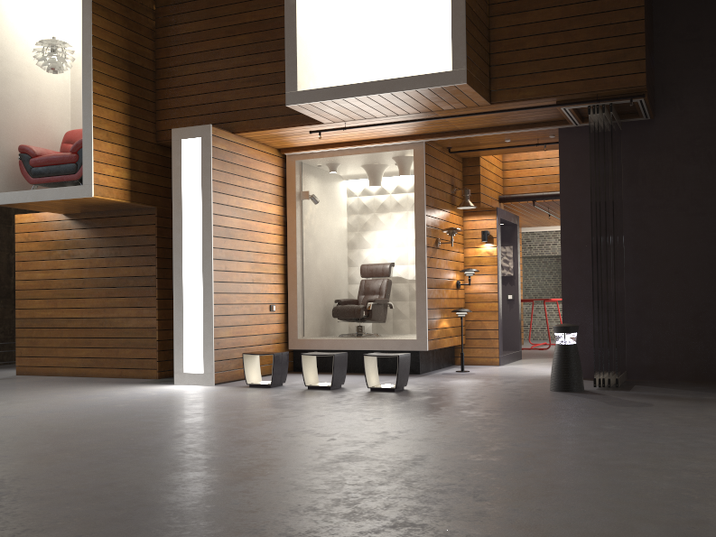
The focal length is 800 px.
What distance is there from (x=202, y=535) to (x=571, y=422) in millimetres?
3616

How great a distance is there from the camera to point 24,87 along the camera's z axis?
1038cm

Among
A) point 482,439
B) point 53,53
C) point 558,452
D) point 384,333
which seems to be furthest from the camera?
point 384,333

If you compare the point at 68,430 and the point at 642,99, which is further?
the point at 642,99

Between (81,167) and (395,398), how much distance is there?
4.79m

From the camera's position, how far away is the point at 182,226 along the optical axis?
9.64 m

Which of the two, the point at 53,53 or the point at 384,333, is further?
the point at 384,333

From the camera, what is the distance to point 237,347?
9889 millimetres

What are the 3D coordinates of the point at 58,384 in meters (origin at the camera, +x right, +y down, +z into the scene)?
(-3.66, 1.42, 9.80)

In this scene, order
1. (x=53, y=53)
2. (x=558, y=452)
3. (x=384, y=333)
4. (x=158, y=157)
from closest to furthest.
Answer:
(x=558, y=452), (x=53, y=53), (x=158, y=157), (x=384, y=333)

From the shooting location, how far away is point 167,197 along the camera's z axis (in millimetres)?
10627

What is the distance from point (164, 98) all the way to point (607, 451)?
7.61 metres

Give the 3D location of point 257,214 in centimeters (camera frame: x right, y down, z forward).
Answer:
(-130, -70, 1043)

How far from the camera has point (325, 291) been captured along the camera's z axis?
11.8 metres

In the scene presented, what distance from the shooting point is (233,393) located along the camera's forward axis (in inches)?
337

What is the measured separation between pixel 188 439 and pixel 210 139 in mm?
4772

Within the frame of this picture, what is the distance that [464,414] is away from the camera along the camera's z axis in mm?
6608

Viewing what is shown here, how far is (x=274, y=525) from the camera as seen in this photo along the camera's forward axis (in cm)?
337

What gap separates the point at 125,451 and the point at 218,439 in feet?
2.15

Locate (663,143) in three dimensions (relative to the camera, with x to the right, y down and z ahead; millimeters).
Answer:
(3537, -1454, 9240)

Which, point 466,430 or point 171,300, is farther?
point 171,300

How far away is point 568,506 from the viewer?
11.8ft

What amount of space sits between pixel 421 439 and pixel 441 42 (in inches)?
230
